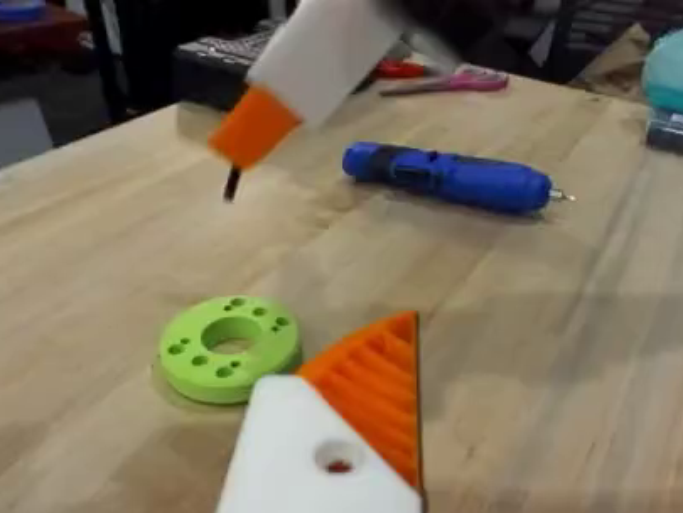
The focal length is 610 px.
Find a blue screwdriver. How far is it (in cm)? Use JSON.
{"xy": [500, 186], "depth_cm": 57.5}
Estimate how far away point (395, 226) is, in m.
0.565
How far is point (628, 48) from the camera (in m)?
1.547
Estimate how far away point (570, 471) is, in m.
0.358
